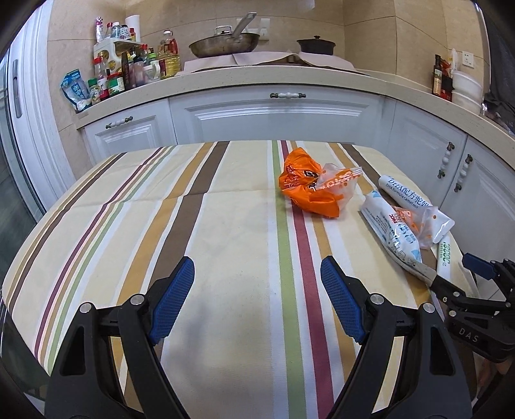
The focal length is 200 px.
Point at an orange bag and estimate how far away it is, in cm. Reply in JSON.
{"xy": [297, 180], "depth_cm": 22.5}
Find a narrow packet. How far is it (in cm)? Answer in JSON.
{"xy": [405, 197], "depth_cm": 21.4}
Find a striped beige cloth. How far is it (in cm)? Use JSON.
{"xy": [256, 344], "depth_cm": 12.3}
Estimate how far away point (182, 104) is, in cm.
55.3
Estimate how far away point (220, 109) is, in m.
0.588
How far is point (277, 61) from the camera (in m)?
0.537
